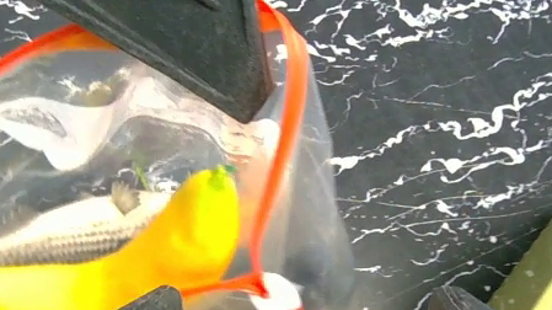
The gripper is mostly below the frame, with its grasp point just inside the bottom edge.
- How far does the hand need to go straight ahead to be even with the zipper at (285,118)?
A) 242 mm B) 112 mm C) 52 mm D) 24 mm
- C
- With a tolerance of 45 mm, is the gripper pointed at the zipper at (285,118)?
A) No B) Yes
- B
